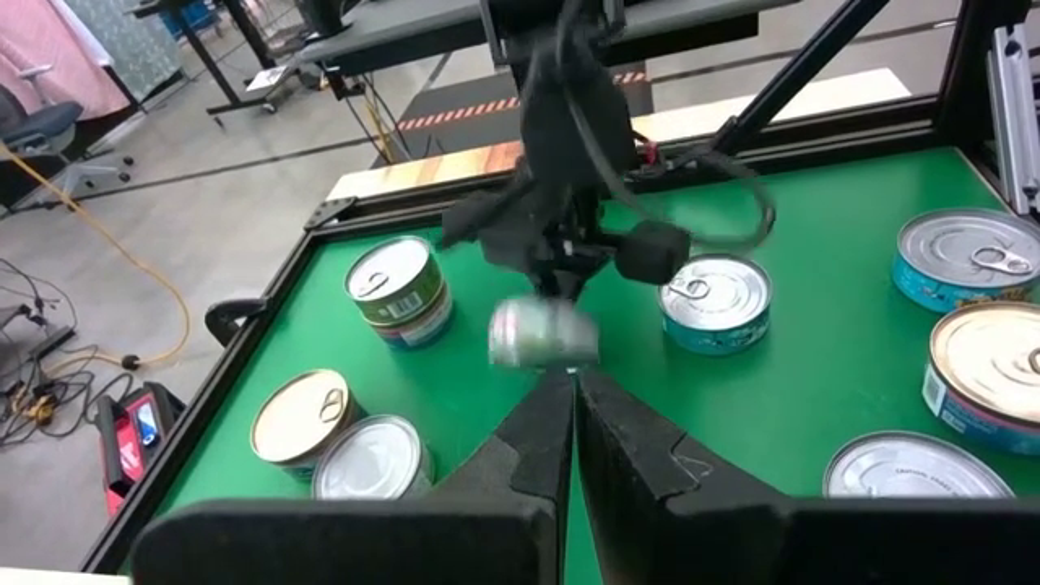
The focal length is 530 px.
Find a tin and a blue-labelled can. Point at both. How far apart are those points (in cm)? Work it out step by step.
Tin: at (897, 463), depth ≈ 28.3 cm
Blue-labelled can: at (717, 294), depth ≈ 40.4 cm
Gap in the image plane ≈ 10.7 cm
Depth gap = 40.4 − 28.3 = 12.1 cm
Total distance = √(gap in the image plane² + depth gap²) = √(10.7² + 12.1²) = 16.2 cm
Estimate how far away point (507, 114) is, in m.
2.685
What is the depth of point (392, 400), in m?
0.462
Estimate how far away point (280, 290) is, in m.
0.621
